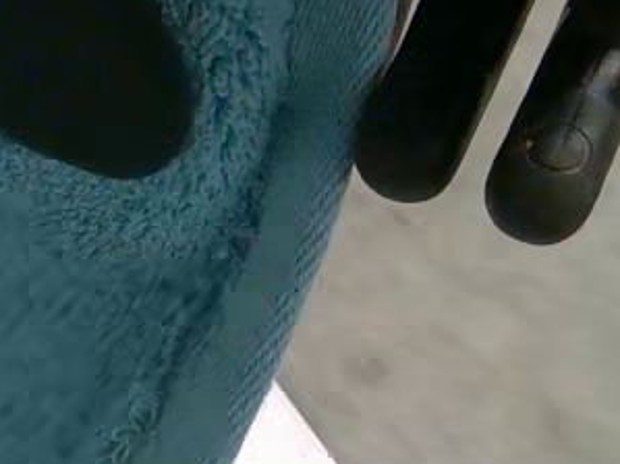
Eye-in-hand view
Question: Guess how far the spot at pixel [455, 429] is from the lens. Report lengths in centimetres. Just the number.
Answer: 63.4

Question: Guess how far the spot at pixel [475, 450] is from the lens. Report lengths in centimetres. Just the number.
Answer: 62.8

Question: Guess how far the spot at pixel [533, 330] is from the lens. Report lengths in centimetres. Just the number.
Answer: 61.3

